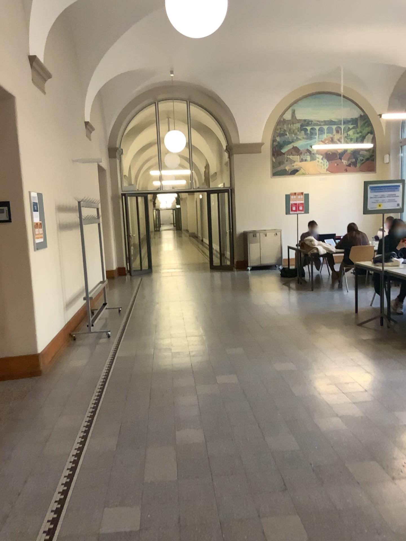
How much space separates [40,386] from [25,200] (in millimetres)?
1803

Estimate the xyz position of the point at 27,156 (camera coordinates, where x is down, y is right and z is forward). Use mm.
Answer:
(-1122, -1810, 4676)

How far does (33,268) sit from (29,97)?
1864 millimetres

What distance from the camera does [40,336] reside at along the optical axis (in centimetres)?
476

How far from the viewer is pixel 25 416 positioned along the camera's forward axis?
3.51 m

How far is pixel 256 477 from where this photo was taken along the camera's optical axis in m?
2.58

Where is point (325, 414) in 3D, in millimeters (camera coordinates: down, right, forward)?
(1097, 905, 3305)

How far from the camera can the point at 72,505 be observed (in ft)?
7.93

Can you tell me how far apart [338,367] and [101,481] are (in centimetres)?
248

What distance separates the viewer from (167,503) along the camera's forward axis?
2.39m

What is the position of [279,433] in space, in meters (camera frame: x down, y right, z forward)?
(1.15, 0.52, 3.06)

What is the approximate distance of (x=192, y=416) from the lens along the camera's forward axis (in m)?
3.38

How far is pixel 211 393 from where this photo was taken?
3785mm

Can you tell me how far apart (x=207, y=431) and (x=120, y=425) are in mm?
651

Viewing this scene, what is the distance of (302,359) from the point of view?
14.8ft

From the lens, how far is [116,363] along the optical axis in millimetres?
4609

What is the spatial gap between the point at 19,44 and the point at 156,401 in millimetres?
3569

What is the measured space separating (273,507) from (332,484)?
1.29 ft
